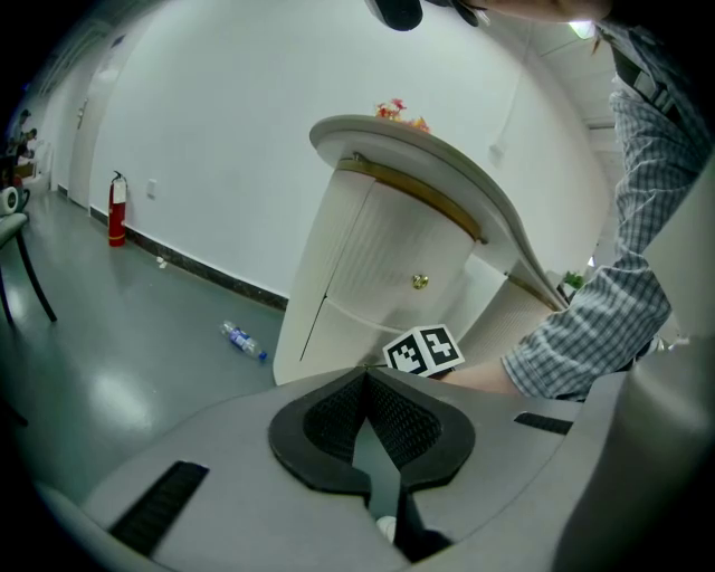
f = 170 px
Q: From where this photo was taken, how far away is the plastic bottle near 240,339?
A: about 23 inches
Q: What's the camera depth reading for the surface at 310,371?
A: about 15 inches
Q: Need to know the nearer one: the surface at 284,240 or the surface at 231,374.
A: the surface at 231,374
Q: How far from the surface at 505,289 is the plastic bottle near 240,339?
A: about 44 inches
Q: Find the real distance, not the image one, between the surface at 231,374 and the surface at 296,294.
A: about 17 inches
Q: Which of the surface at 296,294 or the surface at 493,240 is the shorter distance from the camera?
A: the surface at 493,240
